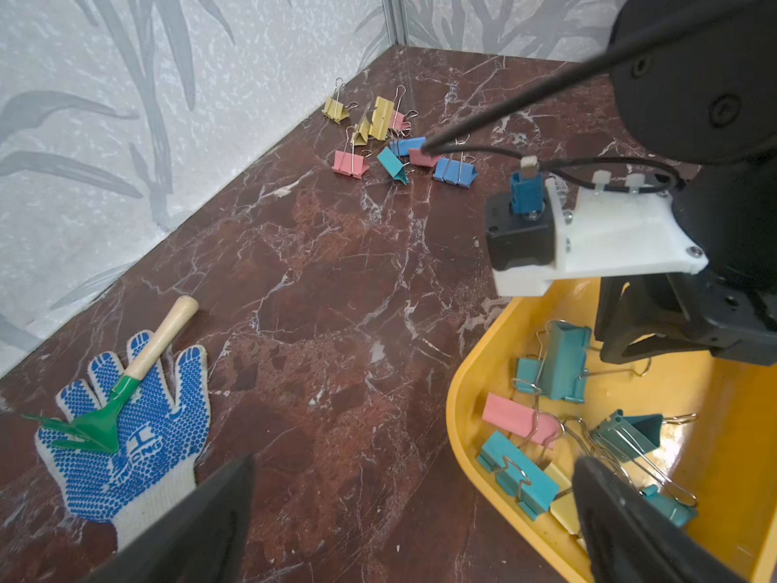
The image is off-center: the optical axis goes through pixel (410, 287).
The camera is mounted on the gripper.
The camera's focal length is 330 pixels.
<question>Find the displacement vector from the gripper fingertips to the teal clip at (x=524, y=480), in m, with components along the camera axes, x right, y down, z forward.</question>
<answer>[0.074, 0.066, 0.117]</answer>
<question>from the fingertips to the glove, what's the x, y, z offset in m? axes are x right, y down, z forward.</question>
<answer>[-0.238, 0.105, 0.176]</answer>
